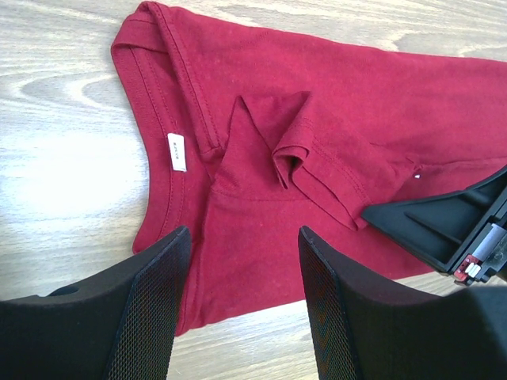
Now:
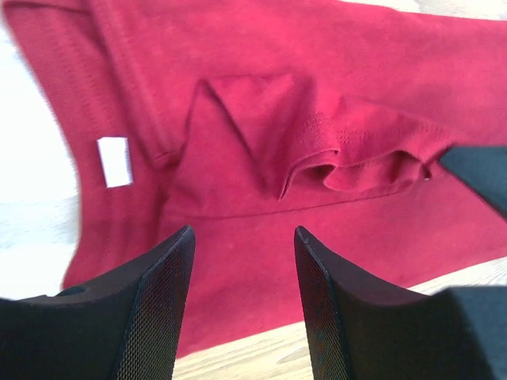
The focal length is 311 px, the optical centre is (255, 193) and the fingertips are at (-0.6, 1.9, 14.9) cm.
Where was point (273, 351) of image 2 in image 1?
[297, 327]
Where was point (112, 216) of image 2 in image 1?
[173, 194]
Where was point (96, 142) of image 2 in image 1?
[165, 137]
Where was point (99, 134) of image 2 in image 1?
[166, 133]
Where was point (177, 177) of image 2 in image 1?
[221, 166]
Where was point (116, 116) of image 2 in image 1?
[177, 121]
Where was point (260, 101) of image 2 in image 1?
[277, 114]
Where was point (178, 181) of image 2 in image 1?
[222, 169]
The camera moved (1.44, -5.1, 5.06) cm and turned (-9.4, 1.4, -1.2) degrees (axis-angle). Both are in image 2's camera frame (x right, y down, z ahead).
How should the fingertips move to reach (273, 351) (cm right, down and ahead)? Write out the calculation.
Match in image 1: (297, 327)
Lens distortion: small
With the camera's turn undone = (297, 327) rotated by (9.4, -1.4, 1.2) degrees = (285, 270)
Parallax in y = 270 − 351 = -81 px
Pixels from centre = 270 − 193 = 77 px
Depth = (focal length × move down − pixels from centre × move ahead) ÷ parallax = (311 × (-5.1) − 77 × 5.06) ÷ (-81) = (-1586.1 − 389.62) ÷ (-81) = -1975.72 ÷ (-81) = 24.4 cm
Right of the camera = (x − centre x) × depth ÷ focal length = (273 − 255) × 24.4 ÷ 311 = 1.4 cm
Down from the camera = (y − centre y) × depth ÷ focal length = (351 − 193) × 24.4 ÷ 311 = 12.4 cm
From the fingertips = (right, down, depth) − fingertips = (1.4, 12.4, 24.4) − (-0.6, 1.9, 14.9) = (2.0, 10.5, 9.5) cm
Between the fingers? no
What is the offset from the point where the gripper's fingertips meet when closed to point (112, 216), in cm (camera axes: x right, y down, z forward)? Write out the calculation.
Match in image 1: (173, 194)
Lens distortion: small
With the camera's turn undone = (173, 194) rotated by (9.4, -1.4, 1.2) degrees = (164, 141)
Parallax in y = 141 − 216 = -75 px
Pixels from centre = 141 − 193 = -52 px
Depth = (focal length × move down − pixels from centre × move ahead) ÷ parallax = (311 × (-5.1) − (-52) × 5.06) ÷ (-75) = (-1586.1 − (-263.12)) ÷ (-75) = -1322.98 ÷ (-75) = 17.6 cm
Right of the camera = (x − centre x) × depth ÷ focal length = (112 − 255) × 17.6 ÷ 311 = -8.1 cm
Down from the camera = (y − centre y) × depth ÷ focal length = (216 − 193) × 17.6 ÷ 311 = 1.3 cm
From the fingertips = (right, down, depth) − fingertips = (-8.1, 1.3, 17.6) − (-0.6, 1.9, 14.9) = (-7.5, -0.6, 2.7) cm
Between the fingers? no
